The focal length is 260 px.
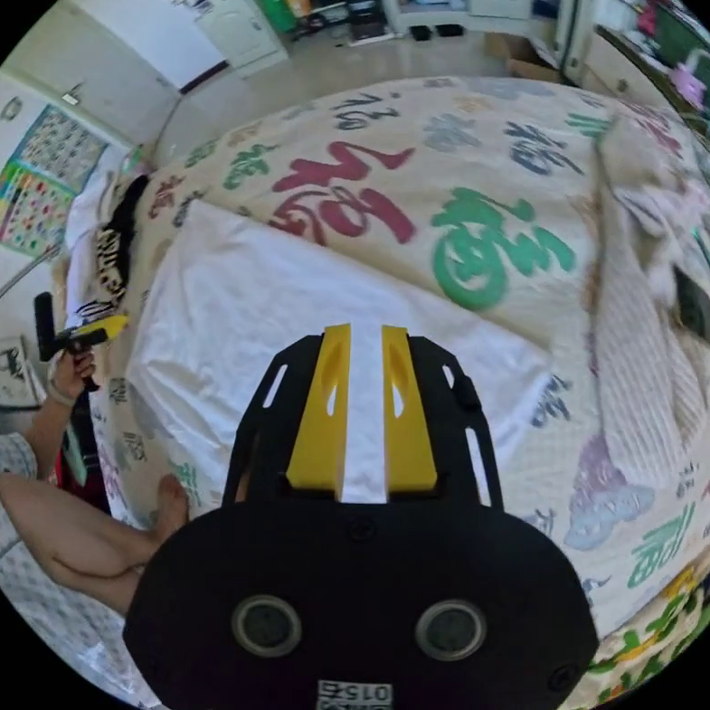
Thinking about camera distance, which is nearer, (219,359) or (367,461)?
(367,461)

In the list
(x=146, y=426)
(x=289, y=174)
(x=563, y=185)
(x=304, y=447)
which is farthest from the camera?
(x=146, y=426)

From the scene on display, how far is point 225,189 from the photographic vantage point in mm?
346

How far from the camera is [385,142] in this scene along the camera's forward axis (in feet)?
0.907

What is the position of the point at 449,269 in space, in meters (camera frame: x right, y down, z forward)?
(0.102, -0.090, 0.251)

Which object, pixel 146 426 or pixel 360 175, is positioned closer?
pixel 360 175

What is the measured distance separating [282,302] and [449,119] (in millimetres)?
356

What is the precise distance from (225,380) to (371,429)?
0.659ft

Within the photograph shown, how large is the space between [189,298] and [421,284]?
1.121 feet

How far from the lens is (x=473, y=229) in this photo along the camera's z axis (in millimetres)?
242

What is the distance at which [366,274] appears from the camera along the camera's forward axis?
10.78 inches

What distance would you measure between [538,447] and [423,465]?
24.5 centimetres

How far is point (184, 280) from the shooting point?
352 millimetres

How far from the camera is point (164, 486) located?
38.4 cm

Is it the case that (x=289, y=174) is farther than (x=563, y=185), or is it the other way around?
(x=289, y=174)

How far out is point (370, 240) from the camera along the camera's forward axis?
274 millimetres

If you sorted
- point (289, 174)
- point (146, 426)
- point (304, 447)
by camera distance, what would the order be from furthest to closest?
point (146, 426) → point (289, 174) → point (304, 447)

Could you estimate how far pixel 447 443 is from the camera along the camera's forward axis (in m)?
0.068

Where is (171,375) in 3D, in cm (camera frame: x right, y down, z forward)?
(-29.5, 3.9, 35.1)

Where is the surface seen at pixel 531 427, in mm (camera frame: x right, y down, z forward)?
(183, 79, 224)

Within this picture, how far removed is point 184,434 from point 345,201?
41.0 cm

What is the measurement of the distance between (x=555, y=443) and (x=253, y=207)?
0.496 m

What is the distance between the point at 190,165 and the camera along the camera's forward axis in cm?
38.8
